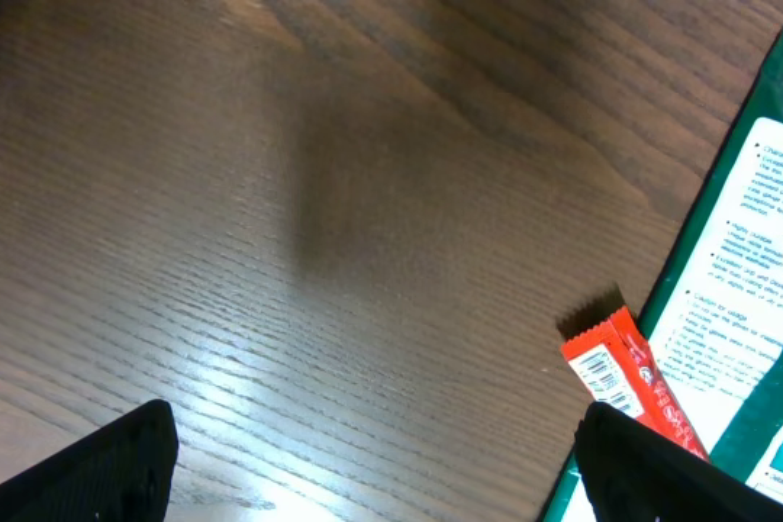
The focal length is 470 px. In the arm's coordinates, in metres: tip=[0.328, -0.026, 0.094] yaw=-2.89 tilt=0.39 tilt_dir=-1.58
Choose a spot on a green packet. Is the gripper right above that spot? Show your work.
Green packet: at (738, 311)
Spot straight below the gripper: (346, 322)
Error right in the picture ≈ 0.164 m
Error up in the picture ≈ 0.005 m
Picture right, in the arm's axes = (cos(yaw), sin(yaw)) = (cos(-2.89), sin(-2.89)) = (-0.969, -0.249)
Picture up, in the arm's axes = (-sin(yaw), cos(yaw)) = (0.249, -0.969)
Move = error right · picture right + error up · picture up = 0.164 · (-0.969, -0.249) + 0.005 · (0.249, -0.969) = (-0.158, -0.046) m
New position = tip + move = (0.328, -0.026) + (-0.158, -0.046) = (0.170, -0.072) m
Length of the move = √((-0.158)² + (-0.046)²) = 0.165 m
Lined up (within 0.02 m)? 0.165 ≥ 0.02, so no
